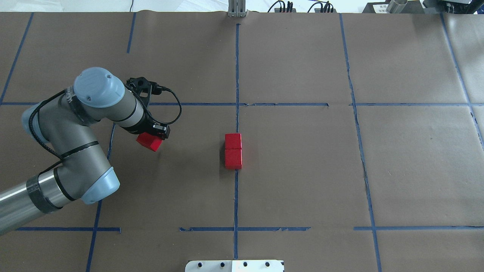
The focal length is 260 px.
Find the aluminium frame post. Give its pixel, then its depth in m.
(236, 8), 0.992 m
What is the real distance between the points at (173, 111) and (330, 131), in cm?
52.5
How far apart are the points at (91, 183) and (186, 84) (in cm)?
50.7
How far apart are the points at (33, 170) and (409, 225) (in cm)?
113.3
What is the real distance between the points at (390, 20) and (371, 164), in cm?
59.9
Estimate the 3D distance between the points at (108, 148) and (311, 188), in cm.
64.4
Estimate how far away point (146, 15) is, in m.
1.019
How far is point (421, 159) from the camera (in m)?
0.830
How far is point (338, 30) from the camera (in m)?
1.015
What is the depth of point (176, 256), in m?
0.731
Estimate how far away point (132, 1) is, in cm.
119.4
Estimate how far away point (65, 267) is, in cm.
71.4
